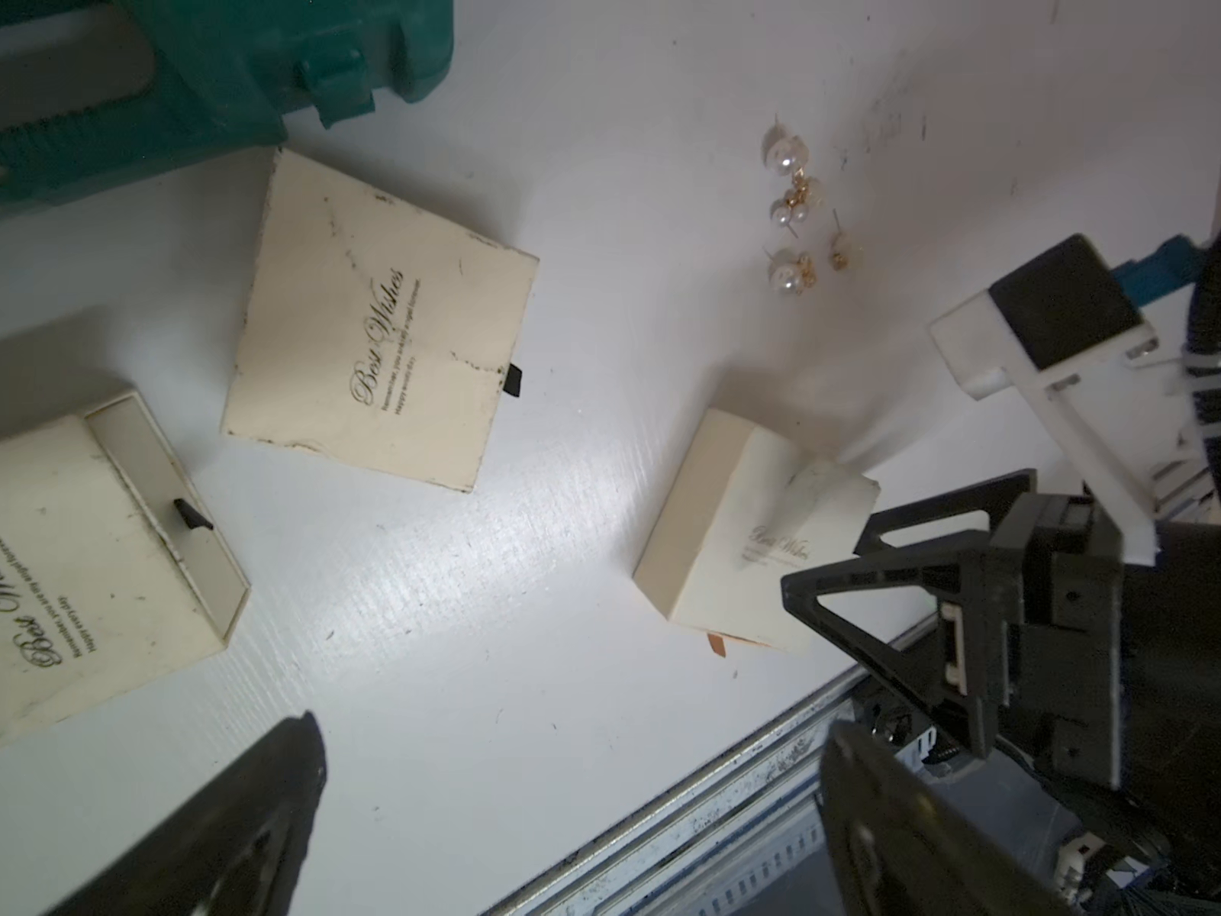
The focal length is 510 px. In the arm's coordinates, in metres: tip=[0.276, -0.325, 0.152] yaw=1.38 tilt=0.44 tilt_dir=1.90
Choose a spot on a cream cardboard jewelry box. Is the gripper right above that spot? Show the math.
Cream cardboard jewelry box: at (33, 586)
Where the gripper would land: (448, 507)
Error right in the image ≈ -0.117 m
Error up in the image ≈ 0.004 m
Image right, in the arm's axes = (cos(yaw), sin(yaw)) = (cos(1.38), sin(1.38)) = (0.190, 0.982)
Image up, in the arm's axes = (-sin(yaw), cos(yaw)) = (-0.982, 0.190)
Move = error right × image right + error up × image up = -0.117 × (0.190, 0.982) + 0.004 × (-0.982, 0.190) = (-0.026, -0.114) m
New position = tip + move = (0.276, -0.325) + (-0.026, -0.114) = (0.250, -0.439) m
Distance to move = √((-0.026)² + (-0.114)²) = 0.117 m
Lined up (within 0.02 m)? 0.117 ≥ 0.02, so no
